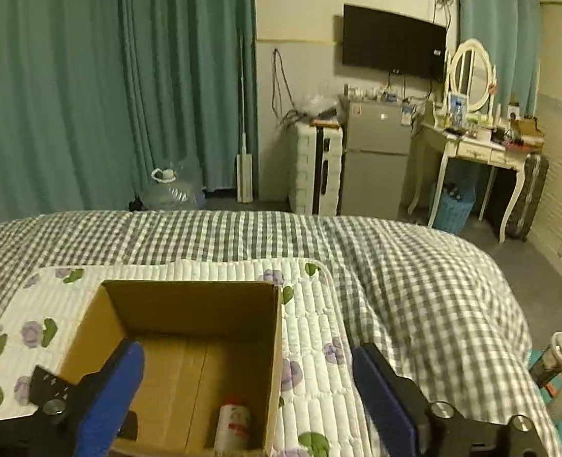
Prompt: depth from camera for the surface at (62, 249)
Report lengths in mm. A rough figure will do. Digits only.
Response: 518

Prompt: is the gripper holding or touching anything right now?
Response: It doesn't look like it's holding anything; the jaws are open.

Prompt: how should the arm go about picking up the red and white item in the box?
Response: Come in from above through the open top, keep clear of the box walls, and grip it gently around its sides.

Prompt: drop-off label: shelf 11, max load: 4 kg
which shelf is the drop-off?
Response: The drop-off is shelf 11.

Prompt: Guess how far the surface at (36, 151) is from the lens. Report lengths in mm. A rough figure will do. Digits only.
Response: 1068

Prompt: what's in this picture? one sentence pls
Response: A bedroom seen over a checkered bed, with an open cardboard box on a floral quilted pad, and a TV, small fridge, suitcase and white vanity table in the background.

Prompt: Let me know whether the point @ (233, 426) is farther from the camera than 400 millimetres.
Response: nope

